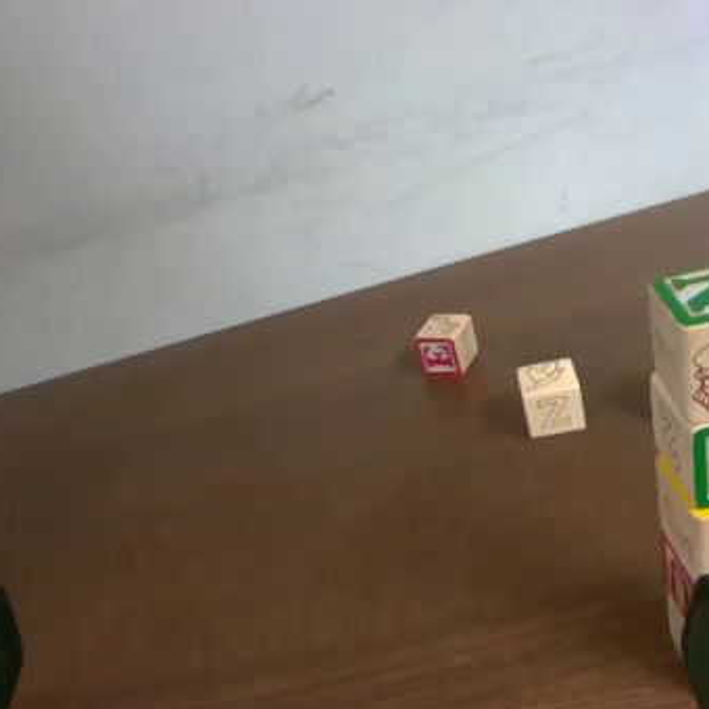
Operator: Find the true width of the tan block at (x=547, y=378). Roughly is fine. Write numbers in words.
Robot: three centimetres
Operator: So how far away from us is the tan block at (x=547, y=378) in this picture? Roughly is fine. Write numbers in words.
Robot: thirty-seven centimetres
